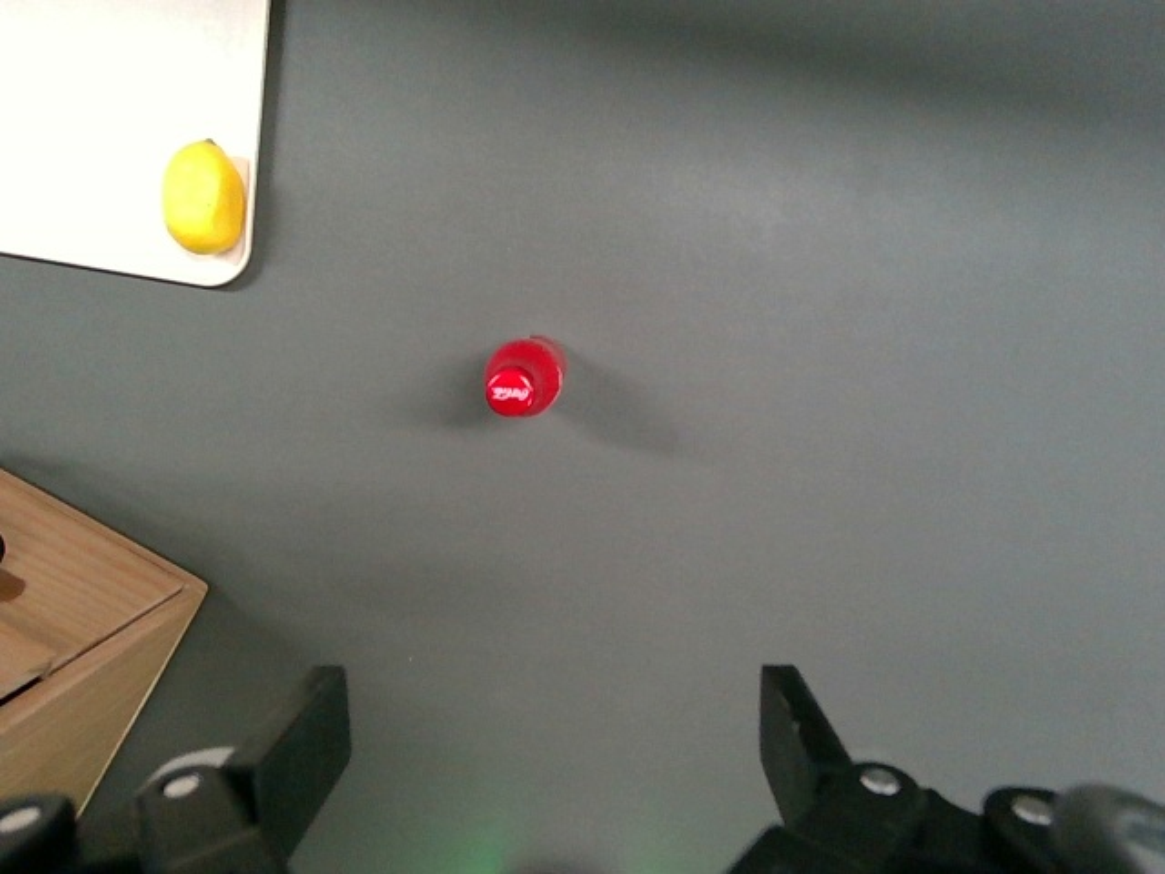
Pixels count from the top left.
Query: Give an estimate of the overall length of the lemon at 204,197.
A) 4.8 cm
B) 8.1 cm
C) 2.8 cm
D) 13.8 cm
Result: B) 8.1 cm
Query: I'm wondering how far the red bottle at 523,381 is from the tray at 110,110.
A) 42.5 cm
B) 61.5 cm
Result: A) 42.5 cm
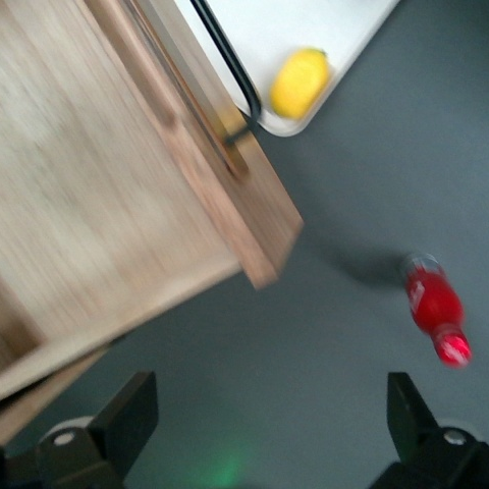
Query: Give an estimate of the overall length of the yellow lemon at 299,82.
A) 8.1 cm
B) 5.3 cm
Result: A) 8.1 cm
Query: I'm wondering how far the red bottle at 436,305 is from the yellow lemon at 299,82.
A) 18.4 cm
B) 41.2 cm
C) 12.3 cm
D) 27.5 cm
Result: D) 27.5 cm
